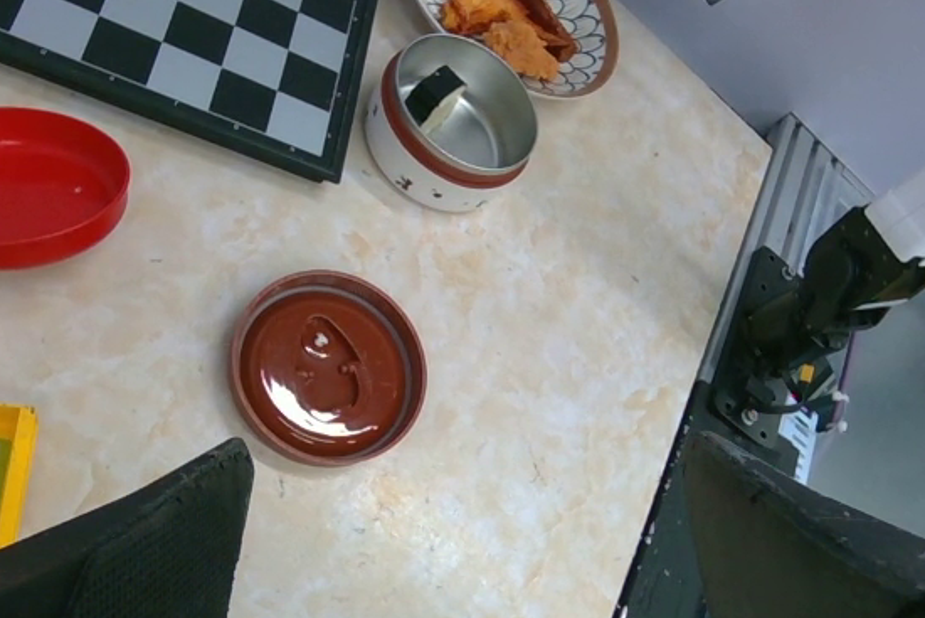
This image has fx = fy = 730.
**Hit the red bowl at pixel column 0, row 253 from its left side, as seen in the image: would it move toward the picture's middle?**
Yes

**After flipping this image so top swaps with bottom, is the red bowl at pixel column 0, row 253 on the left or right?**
Left

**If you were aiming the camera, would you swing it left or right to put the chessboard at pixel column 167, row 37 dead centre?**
Left

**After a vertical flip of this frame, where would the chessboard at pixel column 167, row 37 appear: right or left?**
Left

